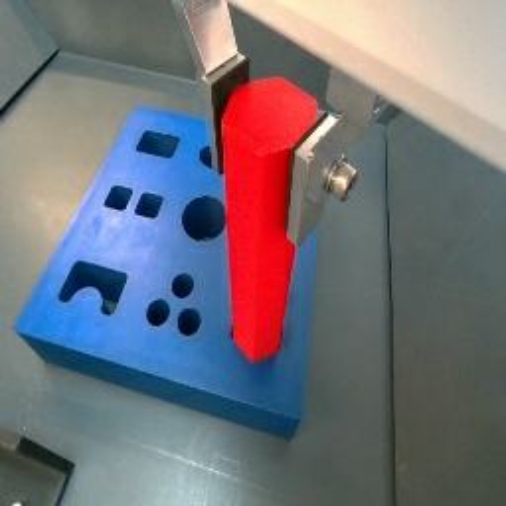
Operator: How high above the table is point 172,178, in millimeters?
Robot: 51 millimeters.
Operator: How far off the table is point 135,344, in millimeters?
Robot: 50 millimeters.
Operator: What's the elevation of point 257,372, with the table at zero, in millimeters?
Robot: 50 millimeters.
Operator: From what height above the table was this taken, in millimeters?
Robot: 277 millimeters.
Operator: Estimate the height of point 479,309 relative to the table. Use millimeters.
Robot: 65 millimeters.
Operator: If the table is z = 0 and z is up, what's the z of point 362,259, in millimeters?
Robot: 0 millimeters.
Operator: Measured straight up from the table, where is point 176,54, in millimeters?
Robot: 29 millimeters.
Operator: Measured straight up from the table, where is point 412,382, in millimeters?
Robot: 21 millimeters.
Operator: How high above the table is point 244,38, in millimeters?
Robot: 61 millimeters.
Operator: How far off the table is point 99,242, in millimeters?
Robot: 50 millimeters.
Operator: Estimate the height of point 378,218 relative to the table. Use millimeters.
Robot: 0 millimeters.
